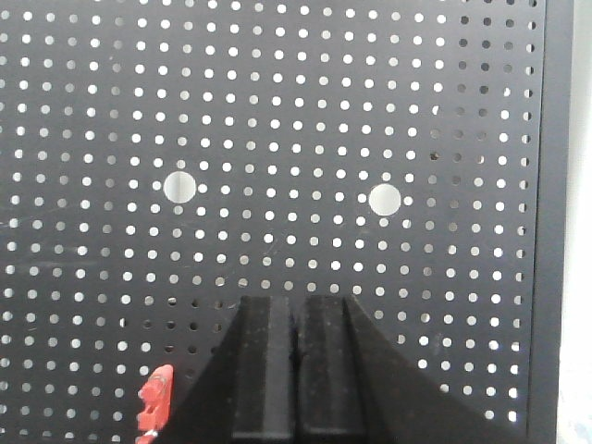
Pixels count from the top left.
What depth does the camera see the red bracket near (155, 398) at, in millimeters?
285 millimeters from the camera.
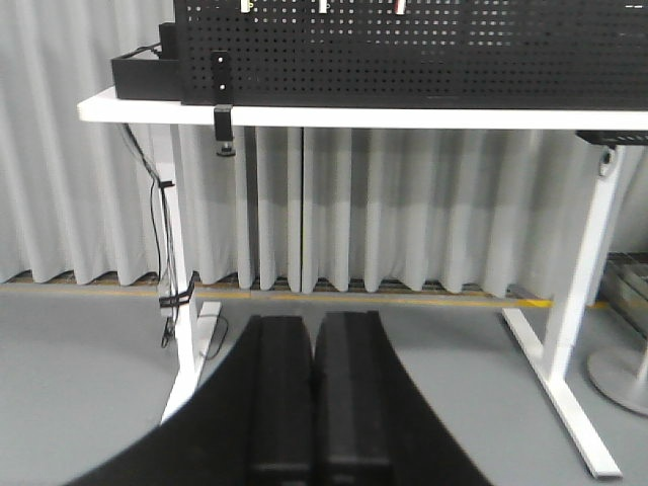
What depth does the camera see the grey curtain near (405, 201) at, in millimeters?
1742 millimeters from the camera.
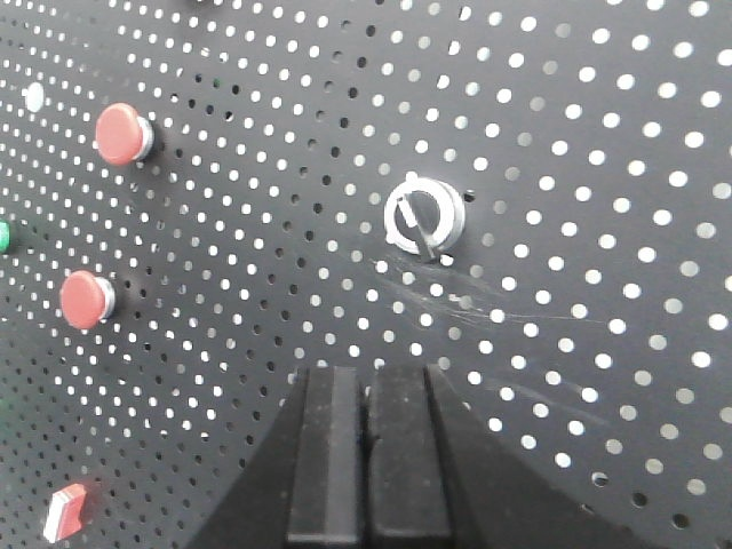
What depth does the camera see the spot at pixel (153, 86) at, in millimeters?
380 millimeters from the camera.
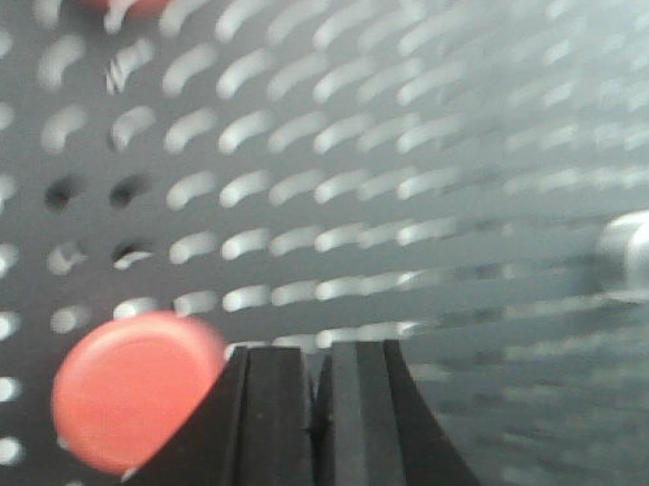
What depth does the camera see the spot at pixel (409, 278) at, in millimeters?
231 millimeters from the camera.
